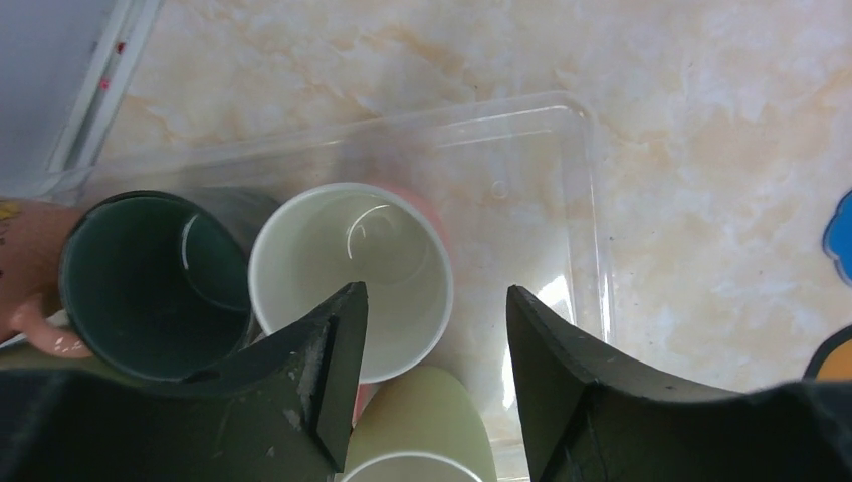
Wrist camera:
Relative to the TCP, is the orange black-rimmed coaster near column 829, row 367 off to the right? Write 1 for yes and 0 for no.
1
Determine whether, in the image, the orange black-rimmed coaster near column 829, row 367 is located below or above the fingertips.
below
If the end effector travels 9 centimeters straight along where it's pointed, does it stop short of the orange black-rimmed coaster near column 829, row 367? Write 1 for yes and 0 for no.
0
